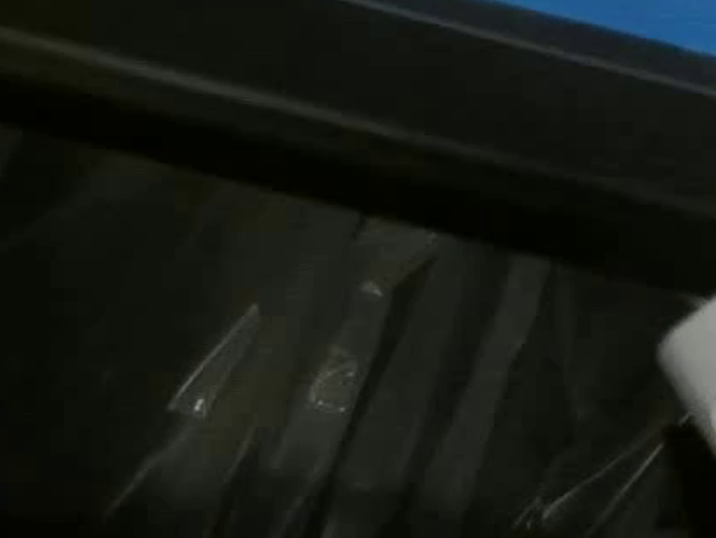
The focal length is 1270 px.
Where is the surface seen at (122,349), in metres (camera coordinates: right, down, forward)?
(-0.063, 0.022, 0.355)

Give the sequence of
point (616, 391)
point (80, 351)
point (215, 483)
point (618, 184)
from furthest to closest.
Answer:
point (616, 391) > point (215, 483) > point (80, 351) > point (618, 184)

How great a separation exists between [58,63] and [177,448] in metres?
0.276

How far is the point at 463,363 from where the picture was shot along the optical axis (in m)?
0.538

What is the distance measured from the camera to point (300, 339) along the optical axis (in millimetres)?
494

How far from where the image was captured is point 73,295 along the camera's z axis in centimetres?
31.6

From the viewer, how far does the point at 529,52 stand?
162mm

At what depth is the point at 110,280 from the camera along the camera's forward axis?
327mm

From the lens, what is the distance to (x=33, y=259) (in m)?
0.290

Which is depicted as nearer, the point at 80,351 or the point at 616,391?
the point at 80,351

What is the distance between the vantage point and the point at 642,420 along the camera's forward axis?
0.526 meters

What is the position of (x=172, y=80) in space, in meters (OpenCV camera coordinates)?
(-0.022, -0.023, 0.161)

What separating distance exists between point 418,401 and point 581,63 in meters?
0.376

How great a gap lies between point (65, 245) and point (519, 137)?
16.4cm

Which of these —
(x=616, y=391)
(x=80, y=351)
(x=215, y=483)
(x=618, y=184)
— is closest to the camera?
(x=618, y=184)

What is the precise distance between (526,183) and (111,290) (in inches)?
7.64

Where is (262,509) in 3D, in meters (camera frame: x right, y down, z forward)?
(-0.036, 0.093, 0.495)

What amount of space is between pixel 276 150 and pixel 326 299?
13.44 inches

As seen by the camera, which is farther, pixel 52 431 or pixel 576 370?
pixel 576 370

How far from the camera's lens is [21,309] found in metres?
0.300

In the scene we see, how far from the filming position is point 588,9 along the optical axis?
16.6cm

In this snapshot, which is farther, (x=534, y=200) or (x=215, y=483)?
(x=215, y=483)
